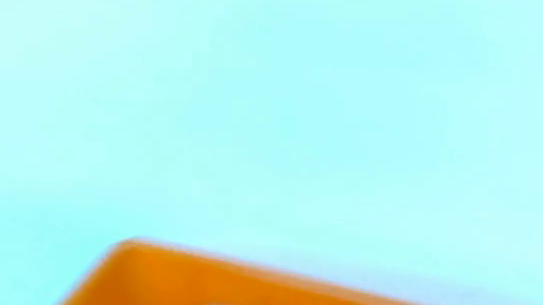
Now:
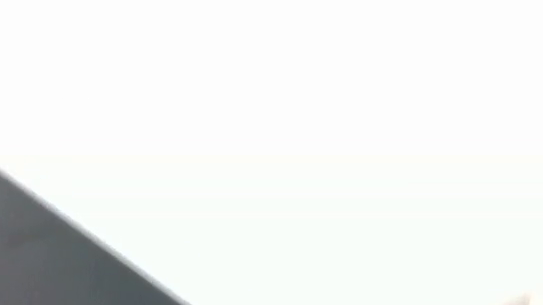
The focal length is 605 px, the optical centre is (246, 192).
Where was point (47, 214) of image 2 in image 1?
out of view
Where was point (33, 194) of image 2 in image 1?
out of view
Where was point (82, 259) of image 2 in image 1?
out of view
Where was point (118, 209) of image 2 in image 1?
out of view
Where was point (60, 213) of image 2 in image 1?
out of view
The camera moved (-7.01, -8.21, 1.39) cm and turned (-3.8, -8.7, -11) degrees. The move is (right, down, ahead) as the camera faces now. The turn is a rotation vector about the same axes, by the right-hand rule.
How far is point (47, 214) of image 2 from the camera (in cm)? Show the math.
Same point in image 1: out of view, so can't triangulate
Depth ≈ 50.1 cm
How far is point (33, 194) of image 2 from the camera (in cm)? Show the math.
Same point in image 1: out of view, so can't triangulate
Depth ≈ 51.8 cm
